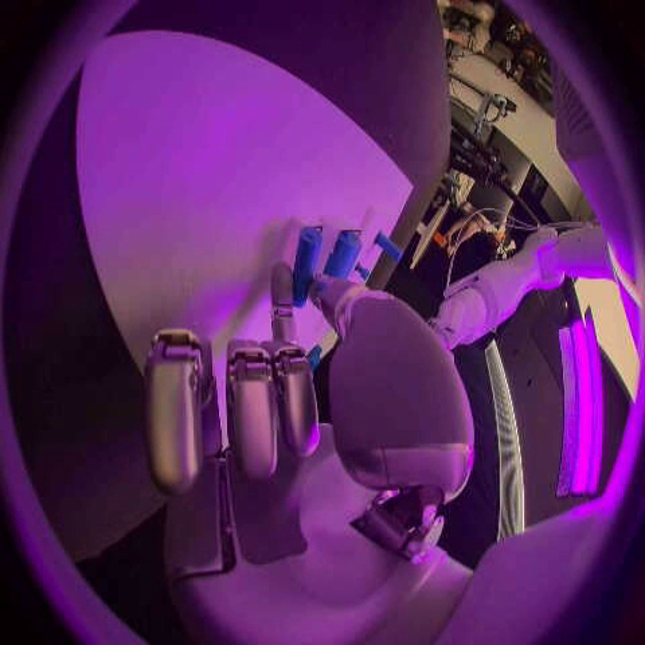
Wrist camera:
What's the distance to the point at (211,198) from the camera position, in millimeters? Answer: 67 millimeters
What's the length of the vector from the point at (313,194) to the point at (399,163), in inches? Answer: 6.2 inches
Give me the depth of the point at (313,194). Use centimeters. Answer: 11.6 centimeters
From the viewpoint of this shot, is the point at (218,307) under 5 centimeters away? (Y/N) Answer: N
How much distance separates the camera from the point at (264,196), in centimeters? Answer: 8.9 centimeters
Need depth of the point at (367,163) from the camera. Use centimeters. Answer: 13.8 centimeters
